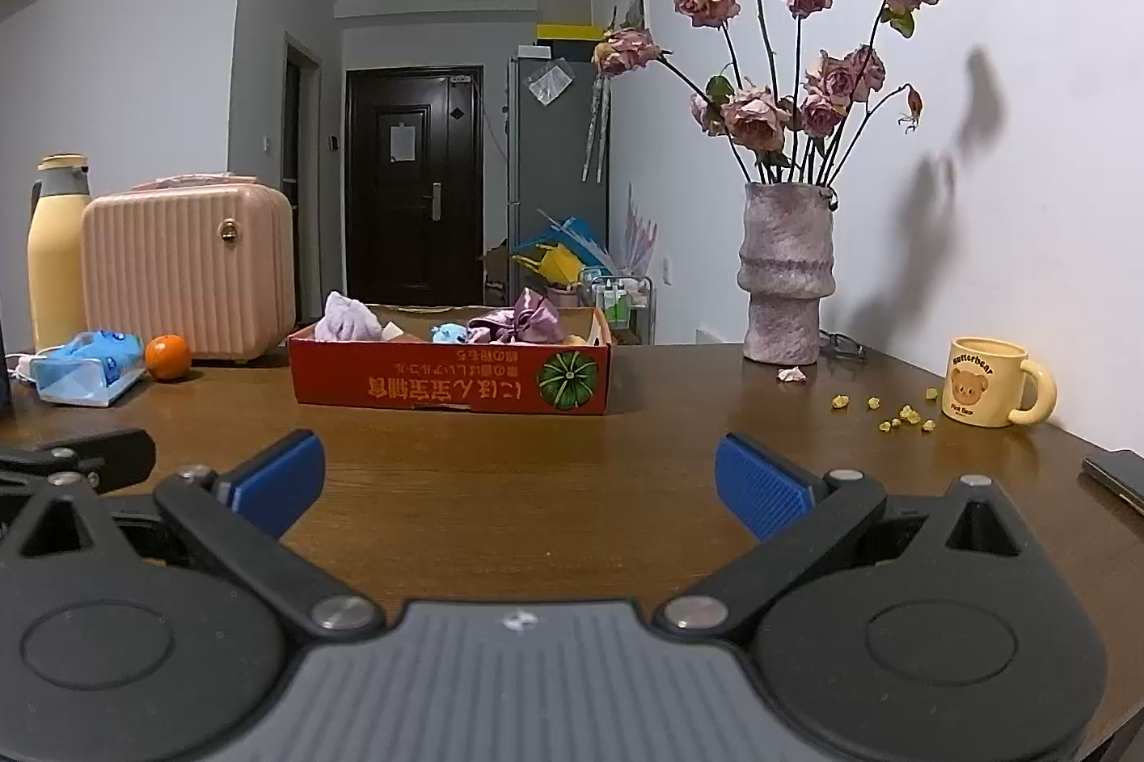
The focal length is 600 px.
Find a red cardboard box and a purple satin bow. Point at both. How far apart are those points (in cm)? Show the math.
Red cardboard box: pixel (406, 373), depth ≈ 58.7 cm
Purple satin bow: pixel (527, 322), depth ≈ 63.5 cm
Offset across the image ≈ 13.0 cm
Depth offset = 63.5 - 58.7 = 4.8 cm
Straight-line distance = √(offset across the image² + depth offset²) = √(13.0² + 4.8²) = 13.9 cm
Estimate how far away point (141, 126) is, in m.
2.655
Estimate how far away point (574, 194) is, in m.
3.322
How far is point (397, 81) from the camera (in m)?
4.862
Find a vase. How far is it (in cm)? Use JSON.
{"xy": [787, 256], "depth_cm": 71.6}
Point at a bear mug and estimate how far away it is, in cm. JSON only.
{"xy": [985, 369], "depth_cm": 46.8}
